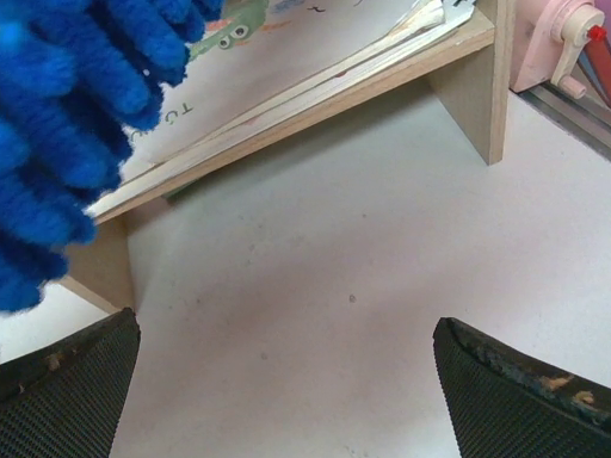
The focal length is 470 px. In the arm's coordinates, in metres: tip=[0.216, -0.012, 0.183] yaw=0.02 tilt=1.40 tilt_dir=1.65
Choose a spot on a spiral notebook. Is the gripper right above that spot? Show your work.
Spiral notebook: pixel (214, 112)
Where the gripper would land: (286, 324)
Offset right in the image ≈ -0.061 m
Offset up in the image ≈ 0.156 m
Image right, in the arm's axes = (cos(yaw), sin(yaw)) = (cos(0.02), sin(0.02)) = (1.000, 0.020)
Image up, in the arm's axes = (-sin(yaw), cos(yaw)) = (-0.020, 1.000)
Move = offset right * image right + offset up * image up = -0.061 * (1.000, 0.020) + 0.156 * (-0.020, 1.000) = (-0.064, 0.155) m
New position = tip + move = (0.216, -0.012) + (-0.064, 0.155) = (0.152, 0.143) m
Distance to move = sqrt((-0.064)^2 + 0.155^2) = 0.168 m
Lined up (within 0.02 m)? 0.168 >= 0.02, so no
